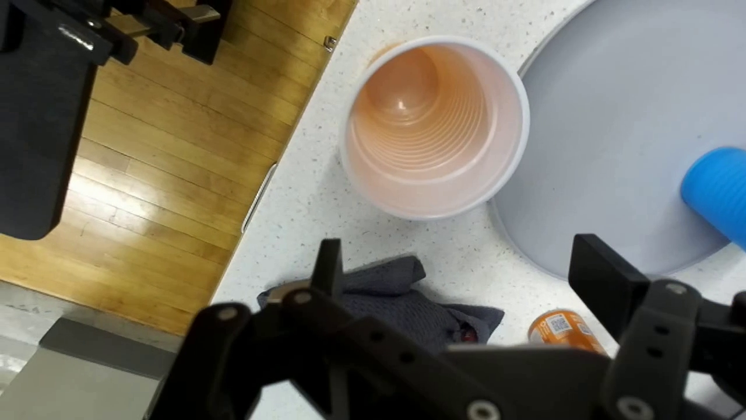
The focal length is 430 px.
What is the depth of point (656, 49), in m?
0.311
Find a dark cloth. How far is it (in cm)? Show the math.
Location: (401, 305)
Edge pixels: (352, 270), (491, 335)
Apparent size = sqrt((491 - 352)^2 + (335 - 270)^2) = 153 px
Physical size: about 13.4 cm
Depth = focal length * physical size / apparent size = 430 * 13.4 / 153 = 37.7 cm
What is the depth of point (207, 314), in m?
0.104
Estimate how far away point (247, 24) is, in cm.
107.6
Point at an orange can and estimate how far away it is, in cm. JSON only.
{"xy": [565, 329], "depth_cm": 40.0}
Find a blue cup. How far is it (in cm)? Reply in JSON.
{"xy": [717, 189], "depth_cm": 33.1}
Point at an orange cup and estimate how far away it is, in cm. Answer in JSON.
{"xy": [433, 129], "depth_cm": 29.6}
